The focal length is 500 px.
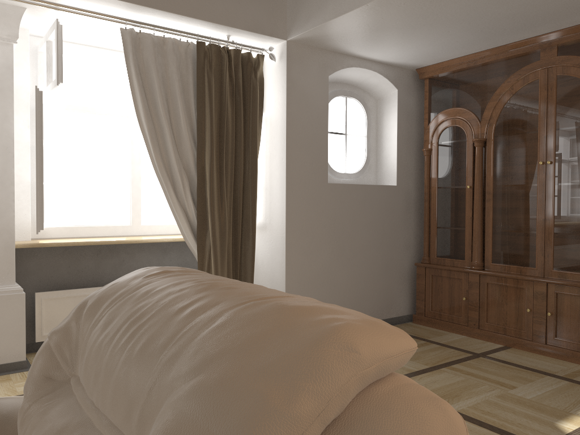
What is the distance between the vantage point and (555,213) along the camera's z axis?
3.59 m

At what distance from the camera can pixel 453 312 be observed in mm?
4252

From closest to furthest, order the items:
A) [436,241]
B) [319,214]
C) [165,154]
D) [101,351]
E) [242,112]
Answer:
[101,351] < [165,154] < [242,112] < [319,214] < [436,241]

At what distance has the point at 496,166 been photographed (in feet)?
13.0

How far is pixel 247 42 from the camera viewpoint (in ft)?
12.5

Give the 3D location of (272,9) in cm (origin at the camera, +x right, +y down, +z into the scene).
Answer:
(-13, -153, 368)

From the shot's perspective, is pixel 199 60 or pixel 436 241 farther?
pixel 436 241

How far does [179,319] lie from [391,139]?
3891 mm

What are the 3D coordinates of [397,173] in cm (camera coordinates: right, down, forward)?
(97, -40, 451)

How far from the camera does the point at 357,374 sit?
0.72m

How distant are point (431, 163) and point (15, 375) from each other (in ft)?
11.7

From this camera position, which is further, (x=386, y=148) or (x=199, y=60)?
(x=386, y=148)

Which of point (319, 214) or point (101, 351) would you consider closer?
point (101, 351)

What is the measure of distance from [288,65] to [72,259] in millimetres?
2180

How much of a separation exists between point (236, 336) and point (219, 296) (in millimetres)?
205

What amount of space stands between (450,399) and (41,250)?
2.93 m

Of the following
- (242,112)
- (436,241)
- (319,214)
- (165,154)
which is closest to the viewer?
(165,154)

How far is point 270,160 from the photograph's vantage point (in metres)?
3.96

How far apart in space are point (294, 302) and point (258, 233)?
3.23m

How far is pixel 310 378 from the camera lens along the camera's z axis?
2.27 ft

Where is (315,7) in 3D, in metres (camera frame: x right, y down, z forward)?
(0.17, -1.46, 3.49)

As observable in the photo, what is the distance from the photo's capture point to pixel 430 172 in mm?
4483

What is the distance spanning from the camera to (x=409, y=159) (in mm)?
4591
